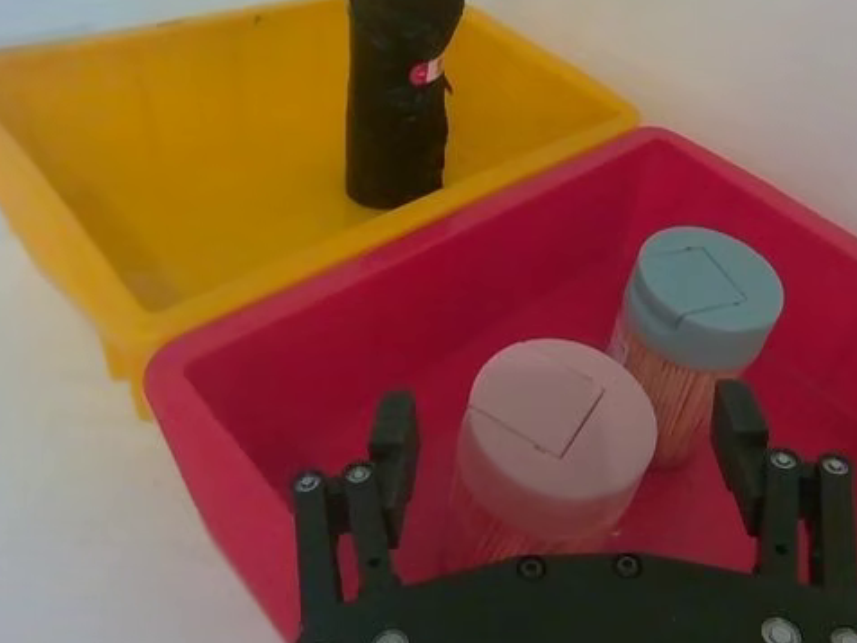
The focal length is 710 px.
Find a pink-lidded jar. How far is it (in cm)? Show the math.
Location: (553, 429)
Opposite edges: (459, 448), (641, 474)
Apparent size = sqrt((641 - 459)**2 + (474 - 448)**2) = 184 px
Actual size ~ 4.5 cm
Distance from the camera = focal length * actual size / apparent size = 710 * 4.5 / 184 = 17.4 cm
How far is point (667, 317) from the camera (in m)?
0.221
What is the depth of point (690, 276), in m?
0.231
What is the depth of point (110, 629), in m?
0.200
